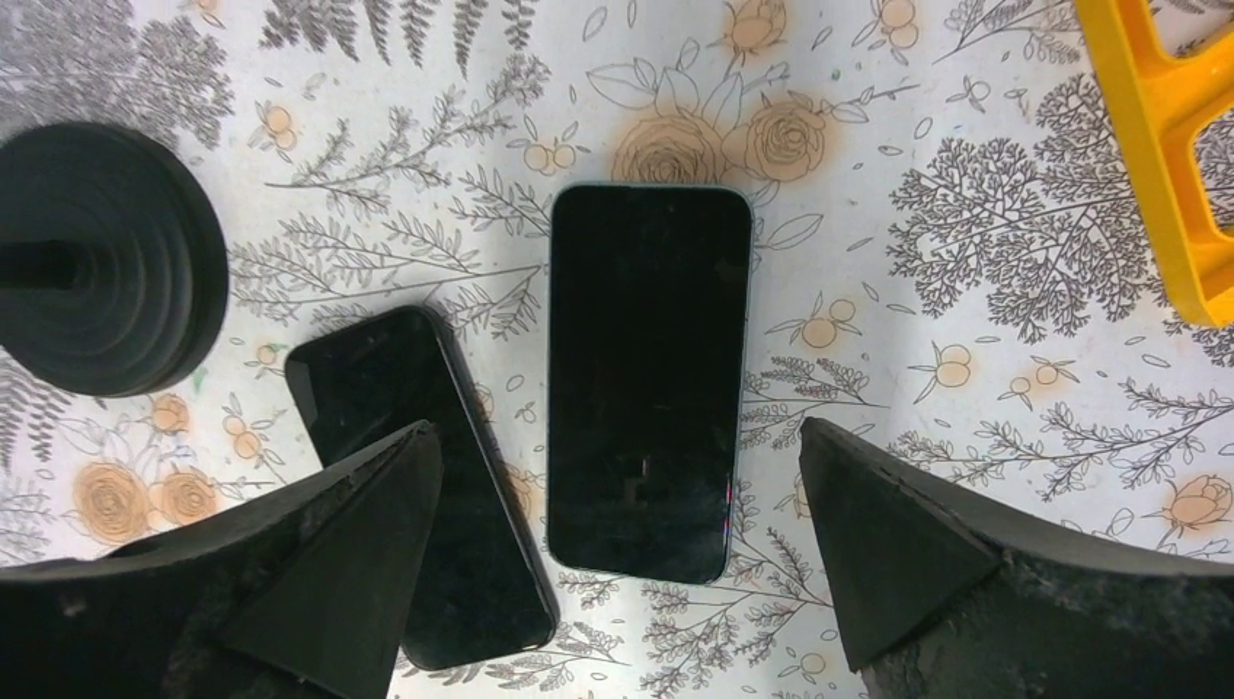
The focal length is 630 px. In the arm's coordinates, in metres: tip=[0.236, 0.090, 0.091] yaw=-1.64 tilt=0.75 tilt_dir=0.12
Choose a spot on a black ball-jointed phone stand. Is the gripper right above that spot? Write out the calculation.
Black ball-jointed phone stand: pixel (114, 254)
Going straight down, the gripper lands at: (659, 376)
Gap right in the image ≈ -0.216 m
Gap up in the image ≈ 0.045 m
Image right, in the arm's axes = (cos(yaw), sin(yaw)) = (cos(-1.64), sin(-1.64)) = (-0.069, -0.998)
Image up, in the arm's axes = (-sin(yaw), cos(yaw)) = (0.998, -0.069)
Move = gap right × image right + gap up × image up = -0.216 × (-0.069, -0.998) + 0.045 × (0.998, -0.069) = (0.060, 0.212) m
New position = tip + move = (0.236, 0.090) + (0.060, 0.212) = (0.296, 0.302) m
Distance to move = √(0.060² + 0.212²) = 0.220 m
Lined up (within 0.02 m)? 0.220 ≥ 0.02, so no
